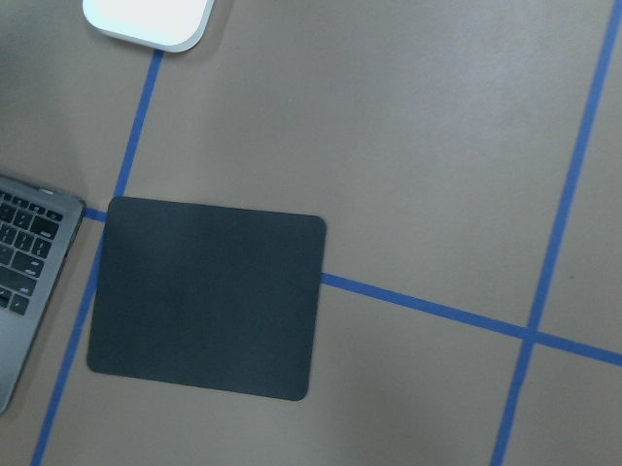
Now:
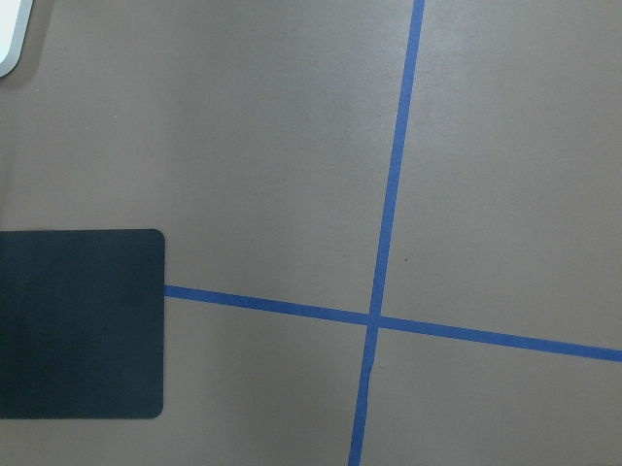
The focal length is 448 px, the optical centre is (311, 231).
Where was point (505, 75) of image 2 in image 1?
out of view
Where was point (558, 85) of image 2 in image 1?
out of view
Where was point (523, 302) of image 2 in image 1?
out of view
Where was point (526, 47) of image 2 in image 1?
out of view
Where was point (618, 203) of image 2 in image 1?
out of view
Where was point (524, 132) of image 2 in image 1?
out of view
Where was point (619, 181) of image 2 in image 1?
out of view
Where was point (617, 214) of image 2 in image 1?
out of view
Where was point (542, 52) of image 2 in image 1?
out of view
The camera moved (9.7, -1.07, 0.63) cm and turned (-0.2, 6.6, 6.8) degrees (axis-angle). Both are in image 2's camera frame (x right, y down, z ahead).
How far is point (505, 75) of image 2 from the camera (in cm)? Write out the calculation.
Same point in image 1: out of view, so can't triangulate
Depth by eye ≈ 41.3 cm
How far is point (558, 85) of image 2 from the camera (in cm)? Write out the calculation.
Same point in image 1: out of view, so can't triangulate
Depth by eye ≈ 41.2 cm
